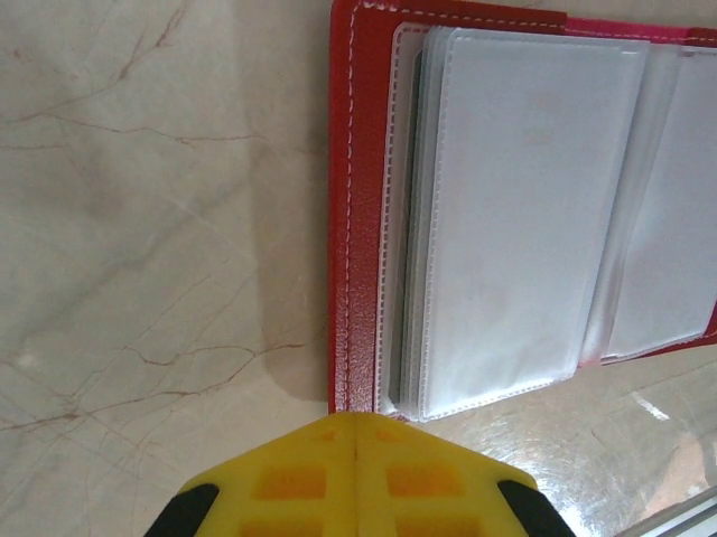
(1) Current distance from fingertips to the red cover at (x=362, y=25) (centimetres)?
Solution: ~8.1 cm
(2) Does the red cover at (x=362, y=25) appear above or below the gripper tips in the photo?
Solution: above
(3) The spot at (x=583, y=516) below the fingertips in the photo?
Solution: yes
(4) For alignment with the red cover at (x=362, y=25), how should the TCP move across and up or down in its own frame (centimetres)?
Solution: 0.1 cm to the right, then 7.8 cm up
